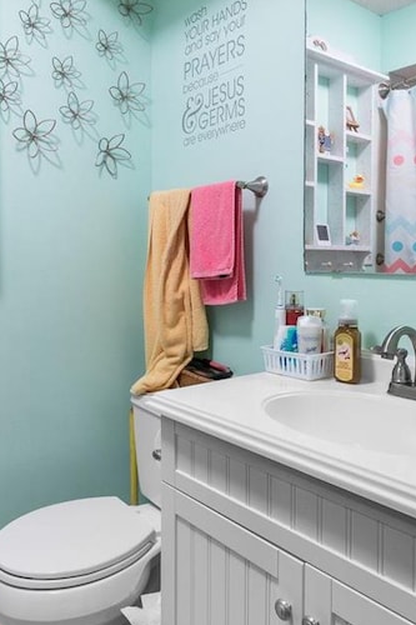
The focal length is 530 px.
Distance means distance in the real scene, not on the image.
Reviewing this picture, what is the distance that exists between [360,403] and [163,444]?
43cm

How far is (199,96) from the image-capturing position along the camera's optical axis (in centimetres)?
177

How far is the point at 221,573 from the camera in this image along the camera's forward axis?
39.4 inches

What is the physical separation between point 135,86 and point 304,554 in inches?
66.8

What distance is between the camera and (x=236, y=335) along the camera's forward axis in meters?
1.70

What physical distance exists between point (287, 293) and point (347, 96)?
1.71ft

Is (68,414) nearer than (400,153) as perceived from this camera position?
No

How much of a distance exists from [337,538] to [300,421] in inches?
14.6

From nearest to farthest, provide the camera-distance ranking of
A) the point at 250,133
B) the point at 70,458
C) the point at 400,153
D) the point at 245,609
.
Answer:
the point at 245,609 → the point at 400,153 → the point at 250,133 → the point at 70,458

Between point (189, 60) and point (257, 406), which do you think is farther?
point (189, 60)

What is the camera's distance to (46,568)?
4.15 feet

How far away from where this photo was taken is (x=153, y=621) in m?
1.35

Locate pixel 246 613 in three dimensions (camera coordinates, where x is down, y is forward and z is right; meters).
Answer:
(0.53, 0.95, 0.07)

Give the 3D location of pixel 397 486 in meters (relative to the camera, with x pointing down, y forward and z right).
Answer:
(0.22, 0.68, 0.24)

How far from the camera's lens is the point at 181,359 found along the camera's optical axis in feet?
5.63

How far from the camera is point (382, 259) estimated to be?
4.19 feet

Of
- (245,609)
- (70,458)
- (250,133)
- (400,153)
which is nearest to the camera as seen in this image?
(245,609)

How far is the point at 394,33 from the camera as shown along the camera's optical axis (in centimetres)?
123

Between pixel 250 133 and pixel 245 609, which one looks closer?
pixel 245 609

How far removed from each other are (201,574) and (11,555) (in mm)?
551

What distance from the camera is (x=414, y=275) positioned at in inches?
48.2

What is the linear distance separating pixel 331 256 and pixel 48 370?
40.3 inches

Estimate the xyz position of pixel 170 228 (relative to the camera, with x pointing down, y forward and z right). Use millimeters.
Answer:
(-272, 1720, -123)
